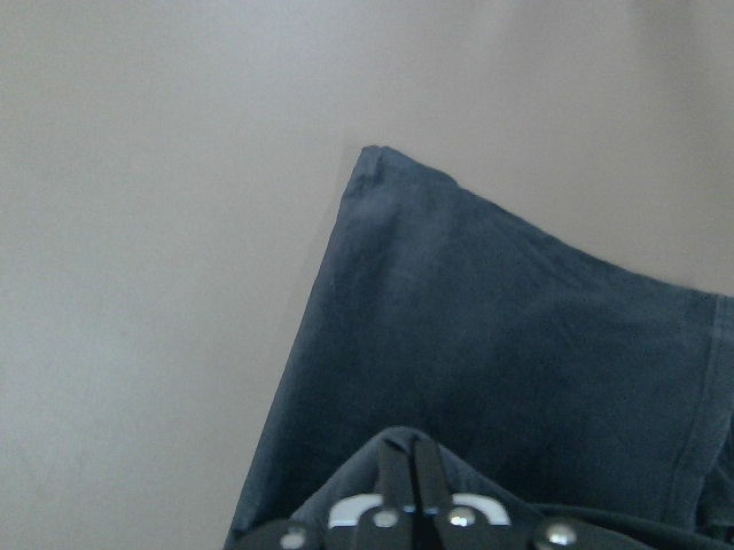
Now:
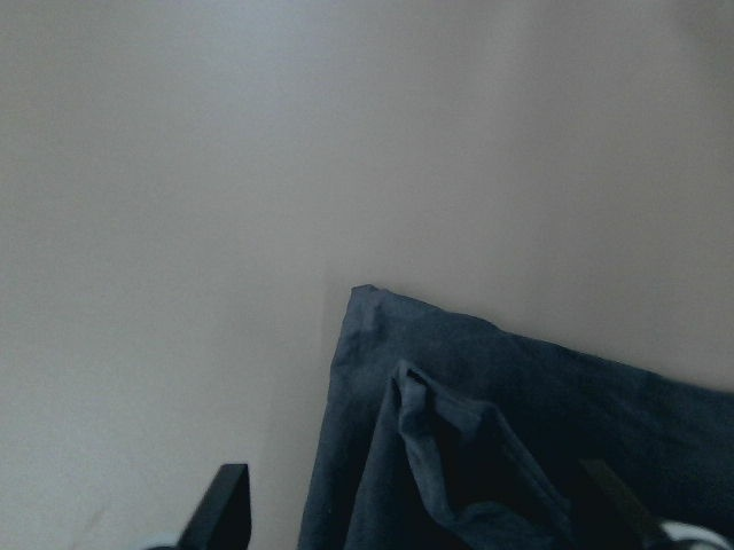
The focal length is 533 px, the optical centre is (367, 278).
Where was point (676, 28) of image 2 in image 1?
out of view
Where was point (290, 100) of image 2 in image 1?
out of view
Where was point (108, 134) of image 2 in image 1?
out of view
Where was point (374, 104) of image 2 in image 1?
out of view
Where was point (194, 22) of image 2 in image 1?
out of view
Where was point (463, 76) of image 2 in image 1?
out of view
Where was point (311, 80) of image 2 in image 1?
out of view
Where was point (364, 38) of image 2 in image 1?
out of view
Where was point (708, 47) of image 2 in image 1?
out of view
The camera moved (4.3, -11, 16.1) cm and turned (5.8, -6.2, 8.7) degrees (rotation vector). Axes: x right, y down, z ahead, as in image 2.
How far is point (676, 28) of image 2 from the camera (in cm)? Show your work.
Match in image 1: out of view, so can't triangulate
Depth by eye ≈ 34.3 cm
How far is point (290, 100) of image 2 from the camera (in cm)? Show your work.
Match in image 1: out of view, so can't triangulate
Depth by eye ≈ 33.8 cm
